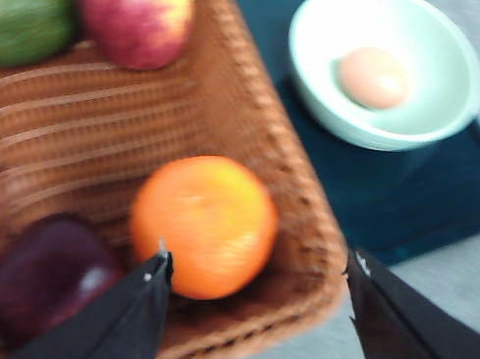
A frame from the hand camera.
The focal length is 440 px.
Comparing the brown egg with the bowl near (344,19), which is smaller in real life? Format: JSON
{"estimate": "brown egg"}
Where is the bowl near (344,19) relative to the dark red fruit near (58,267) in the image, left or right? Format: JSON
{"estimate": "right"}
Would you say the brown egg is farther from the viewer than the dark red fruit near (58,267), or closer to the viewer? Format: JSON
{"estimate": "farther"}
